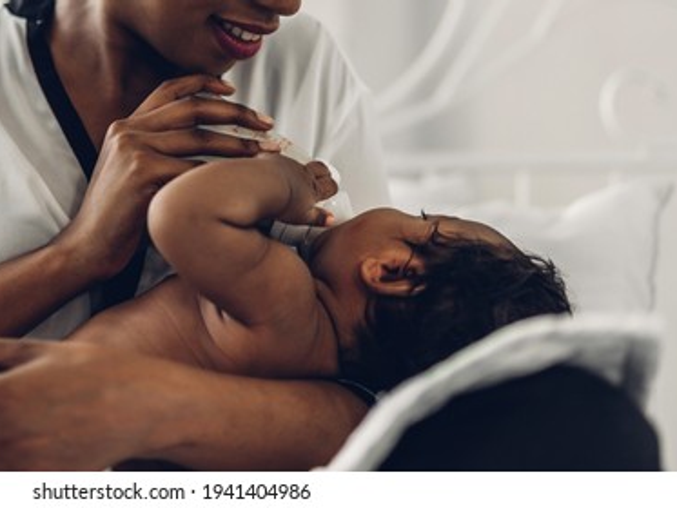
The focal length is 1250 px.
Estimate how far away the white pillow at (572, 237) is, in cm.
127.3
